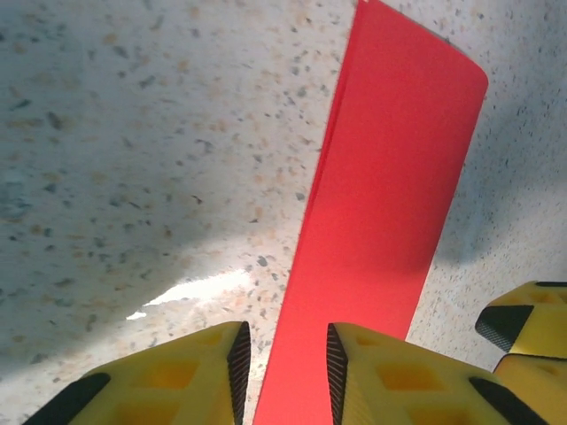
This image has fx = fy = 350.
From where this photo was taken, how far away is the point at column 511, row 24?

17.7 centimeters

Work out how far the point at column 415, row 21 is from the camera's viewpoint.

13.3 centimeters

Work out how far the paper at column 390, row 177 is from the camera's viewpoint.

14.9 centimeters

The point at column 182, row 325: less than 20 centimeters from camera? (yes/no)

yes

